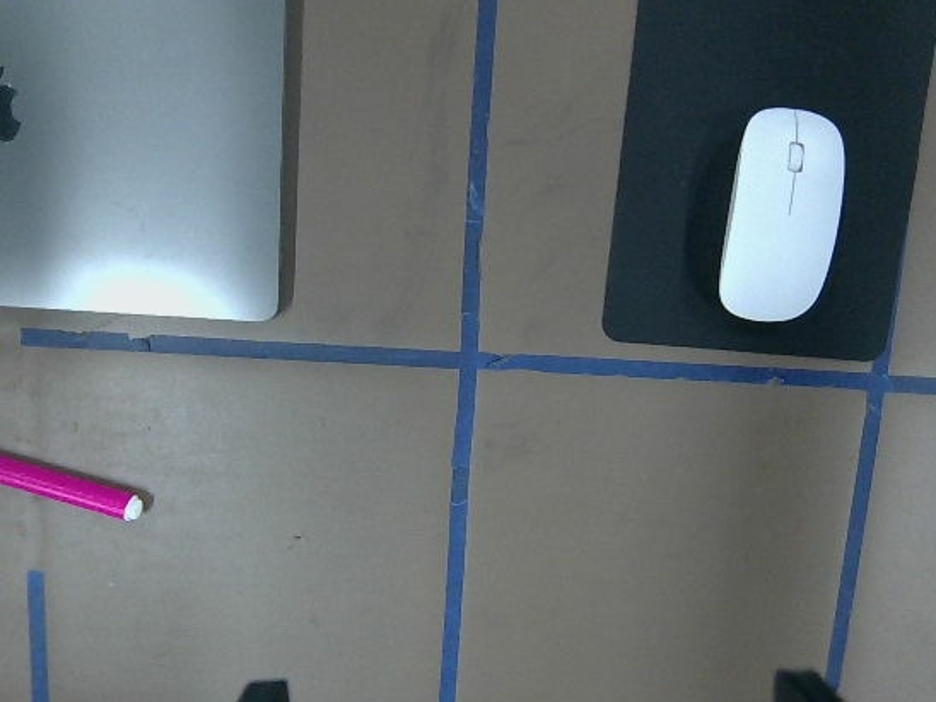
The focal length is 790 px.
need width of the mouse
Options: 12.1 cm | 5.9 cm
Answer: 5.9 cm
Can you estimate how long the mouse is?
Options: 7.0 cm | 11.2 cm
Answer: 11.2 cm
